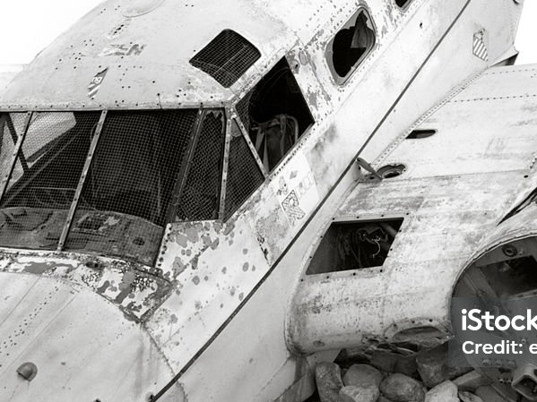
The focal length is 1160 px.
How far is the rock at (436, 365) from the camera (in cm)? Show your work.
Opposite edges: (419, 375), (455, 361)
Real size ≈ 26.8 cm
Apparent size = √((455 − 419)² + (375 − 361)²) = 39 px
Depth = focal length × real size / apparent size = 1160 × 26.8 / 39 = 797.1 cm
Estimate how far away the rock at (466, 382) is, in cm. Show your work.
Opposite edges: (457, 389), (482, 375)
Real size ≈ 18.6 cm
Apparent size = √((482 − 457)² + (389 − 375)²) = 29 px
Depth = focal length × real size / apparent size = 1160 × 18.6 / 29 = 744.0 cm
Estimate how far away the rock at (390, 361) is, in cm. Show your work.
Opposite edges: (370, 358), (416, 366)
Real size ≈ 32.9 cm
Apparent size = √((416 − 370)² + (366 − 358)²) = 47 px
Depth = focal length × real size / apparent size = 1160 × 32.9 / 47 = 812.0 cm
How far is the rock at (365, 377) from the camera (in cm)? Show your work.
Opposite edges: (343, 374), (382, 376)
Real size ≈ 27.2 cm
Apparent size = √((382 − 343)² + (376 − 374)²) = 39 px
Depth = focal length × real size / apparent size = 1160 × 27.2 / 39 = 809.0 cm
